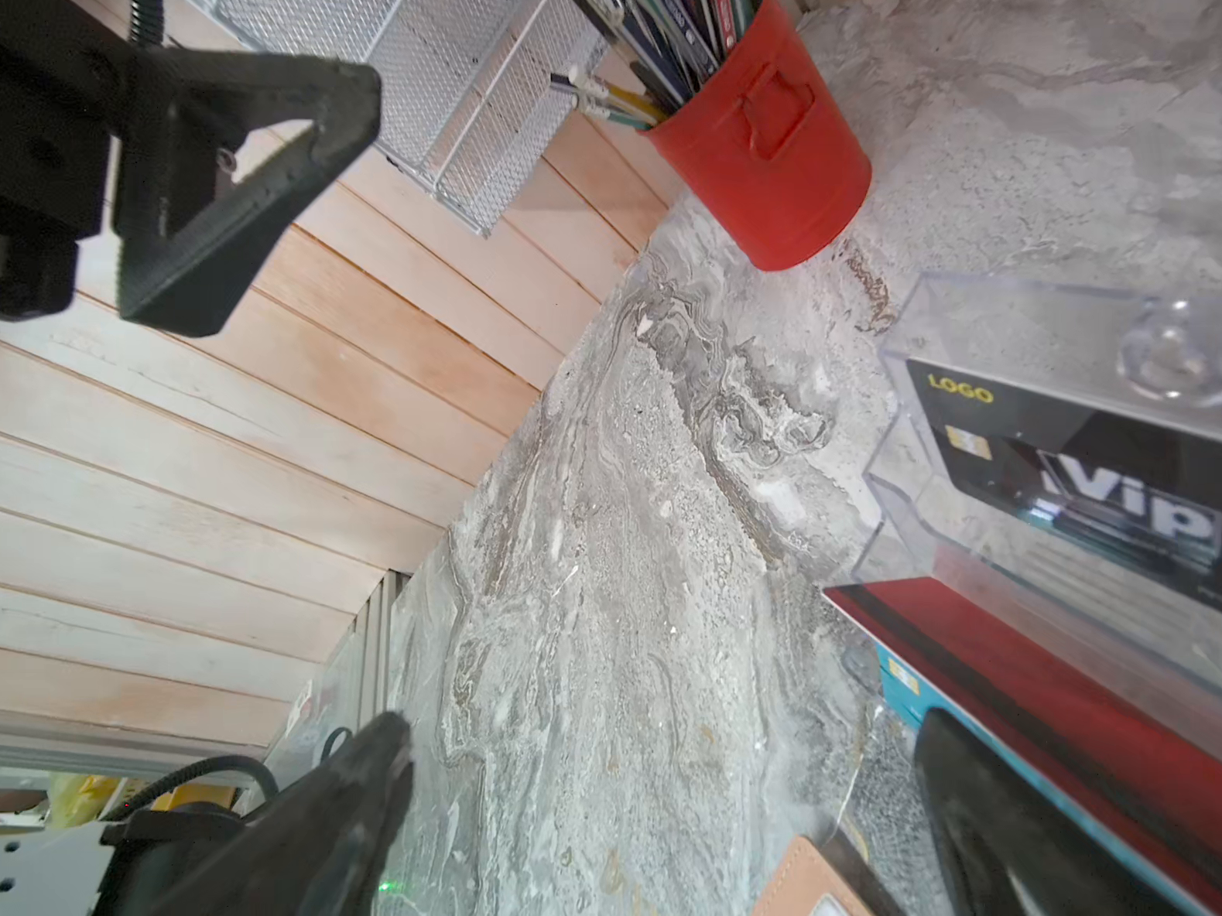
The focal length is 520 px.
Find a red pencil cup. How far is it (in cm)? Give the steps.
Position in the image: (759, 144)
Endpoints: (715, 73), (845, 226)
Size in pixels = sqrt((845 - 715)^2 + (226 - 73)^2) = 201 px
Physical size ≈ 11.1 cm
Distance = focal length * physical size / size in pixels = 520 * 11.1 / 201 = 28.7 cm
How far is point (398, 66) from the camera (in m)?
0.354
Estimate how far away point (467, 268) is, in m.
0.506
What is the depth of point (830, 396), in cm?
26.7
